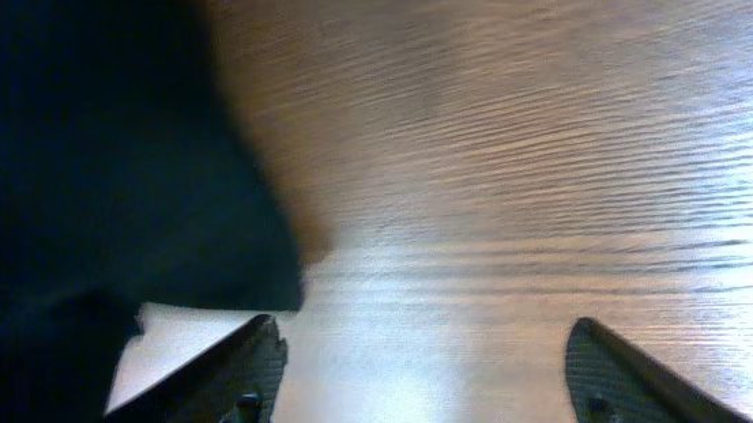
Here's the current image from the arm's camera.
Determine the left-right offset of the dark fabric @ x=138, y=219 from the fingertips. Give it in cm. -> left: 11.0
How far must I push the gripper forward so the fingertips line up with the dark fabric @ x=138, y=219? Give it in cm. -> 7.3
